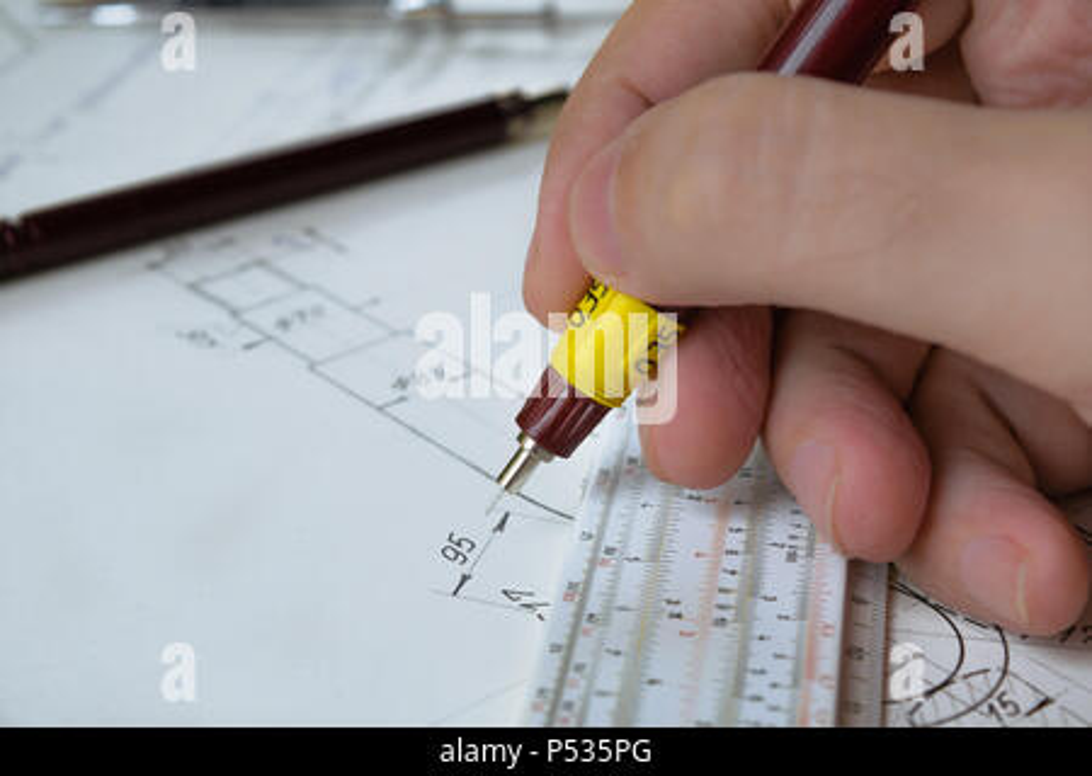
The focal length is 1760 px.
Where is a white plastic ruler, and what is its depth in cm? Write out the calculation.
Location: (707, 609)
Edges: (561, 583), (882, 641)
Span in pixels = sqrt((882 - 561)**2 + (641 - 583)**2) = 326 px
Real span ~ 3.8 cm
Distance from the camera = focal length * real span / span in pixels = 1760 * 3.8 / 326 = 20.5 cm
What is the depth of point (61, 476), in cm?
23.7
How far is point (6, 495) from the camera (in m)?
0.23
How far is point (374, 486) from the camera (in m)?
0.23
